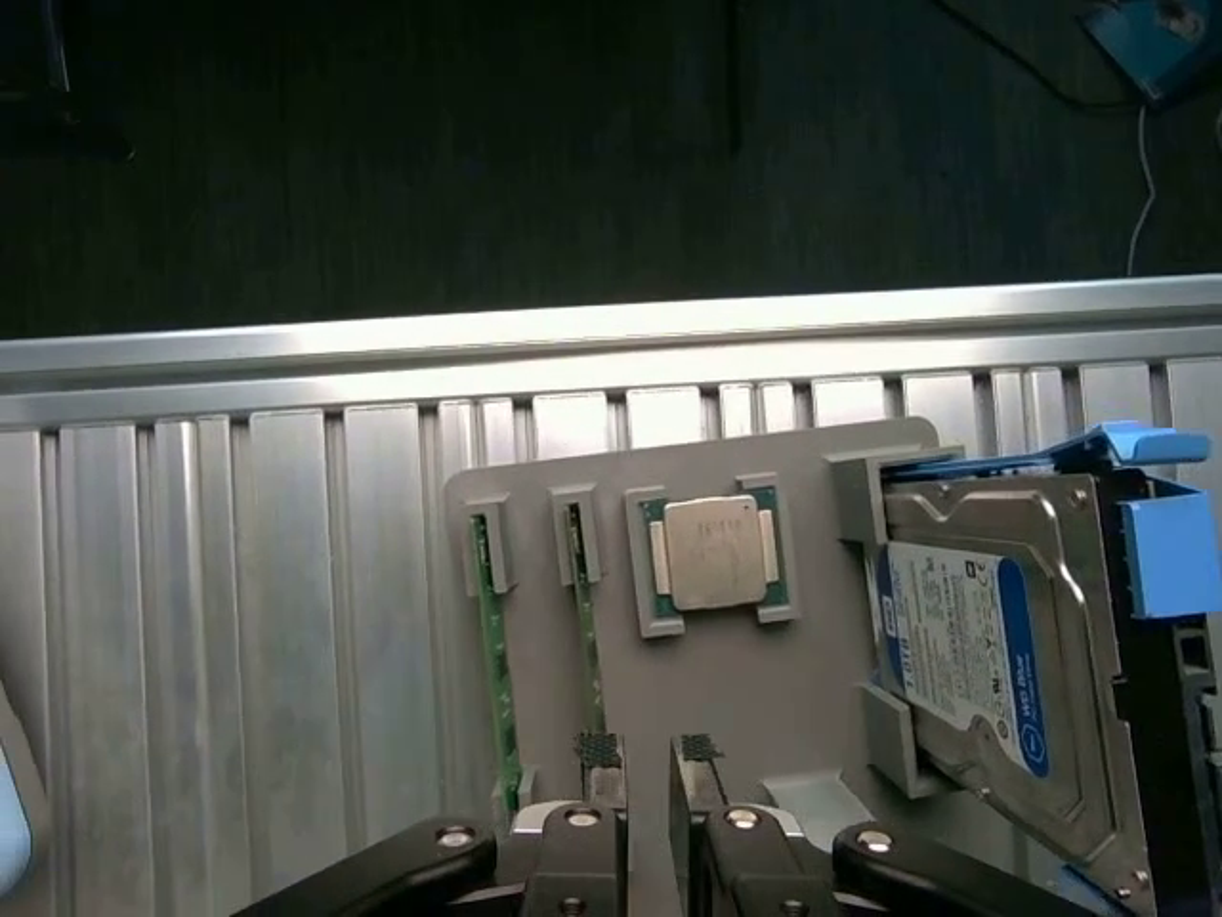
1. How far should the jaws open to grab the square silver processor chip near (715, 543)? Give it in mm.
38 millimetres
